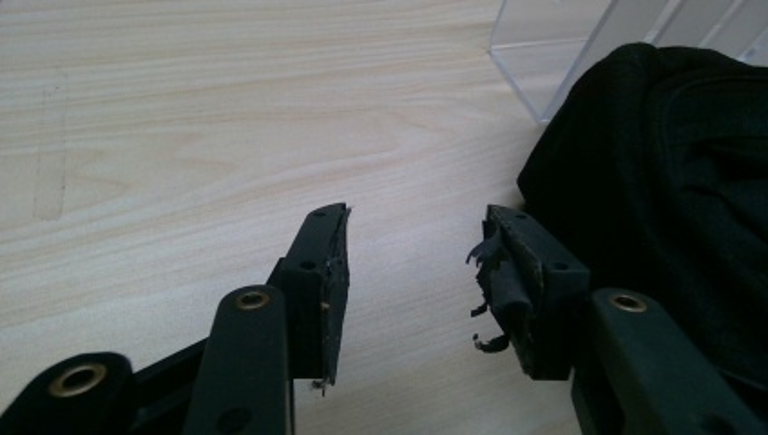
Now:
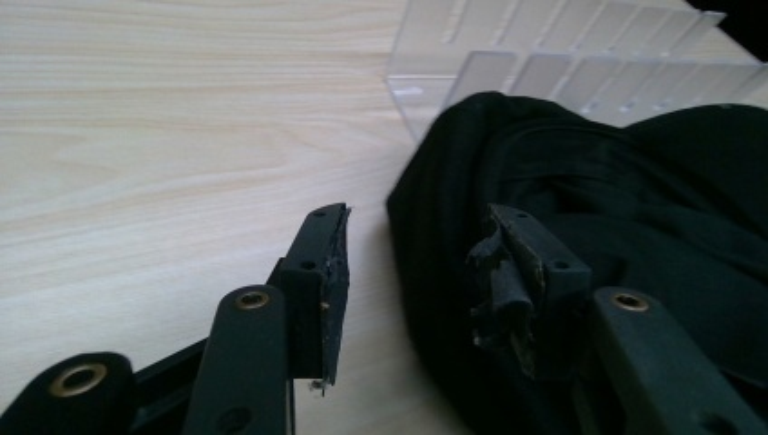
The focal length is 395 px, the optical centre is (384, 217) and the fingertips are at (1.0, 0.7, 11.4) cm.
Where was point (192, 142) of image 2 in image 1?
[302, 131]
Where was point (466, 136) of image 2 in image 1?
[631, 92]
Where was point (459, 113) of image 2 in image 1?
[615, 66]
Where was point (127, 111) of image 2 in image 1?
[238, 105]
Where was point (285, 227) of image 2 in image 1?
[407, 214]
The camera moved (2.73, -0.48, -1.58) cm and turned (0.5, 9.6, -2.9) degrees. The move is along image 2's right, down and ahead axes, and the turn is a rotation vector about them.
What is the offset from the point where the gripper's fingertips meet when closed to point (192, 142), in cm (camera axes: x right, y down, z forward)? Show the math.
In image 1: (302, 131)
Lens distortion: small
Corrected for the turn = (302, 131) rotated by (-0.5, -9.6, 2.9) degrees = (235, 124)
Disparity in x = 235 − 192 = 43 px
Pixels from centre = 235 − 384 = -149 px
Depth = (focal length × move right − pixels from centre × move ahead) / disparity = (395 × 2.73 − (-149) × (-1.58)) / 43 = (1078.35 − 235.42) / 43 = 842.93 / 43 = 19.6 cm
Right of the camera = (x − centre x) × depth / focal length = (192 − 384) × 19.6 / 395 = -9.5 cm
Down from the camera = (y − centre y) × depth / focal length = (142 − 217) × 19.6 / 395 = -3.7 cm
Offset = (right, down, depth) − fingertips = (-9.5, -3.7, 19.6) − (1.0, 0.7, 11.4) = (-10.5, -4.4, 8.2) cm
Between the fingers? no
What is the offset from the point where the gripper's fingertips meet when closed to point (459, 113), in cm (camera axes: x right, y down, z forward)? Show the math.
In image 1: (615, 66)
Lens distortion: small
Corrected for the turn = (615, 66) rotated by (-0.5, -9.6, 2.9) degrees = (539, 91)
Disparity in x = 539 − 459 = 80 px
Pixels from centre = 539 − 384 = 155 px
Depth = (focal length × move right − pixels from centre × move ahead) / disparity = (395 × 2.73 − 155 × (-1.58)) / 80 = (1078.35 − (-244.9)) / 80 = 1323.25 / 80 = 16.5 cm
Right of the camera = (x − centre x) × depth / focal length = (459 − 384) × 16.5 / 395 = 3.1 cm
Down from the camera = (y − centre y) × depth / focal length = (113 − 217) × 16.5 / 395 = -4.3 cm
Offset = (right, down, depth) − fingertips = (3.1, -4.3, 16.5) − (1.0, 0.7, 11.4) = (2.1, -5.0, 5.1) cm
Between the fingers? no
